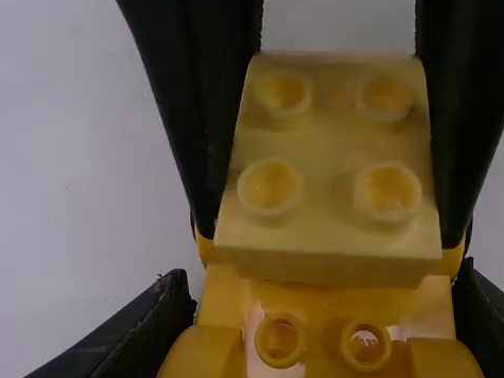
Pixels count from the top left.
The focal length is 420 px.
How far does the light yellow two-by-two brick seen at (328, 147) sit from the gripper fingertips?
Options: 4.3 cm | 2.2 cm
4.3 cm
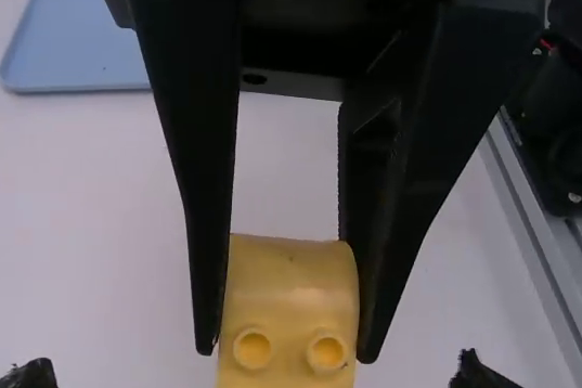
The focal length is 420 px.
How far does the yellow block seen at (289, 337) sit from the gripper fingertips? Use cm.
1.4 cm
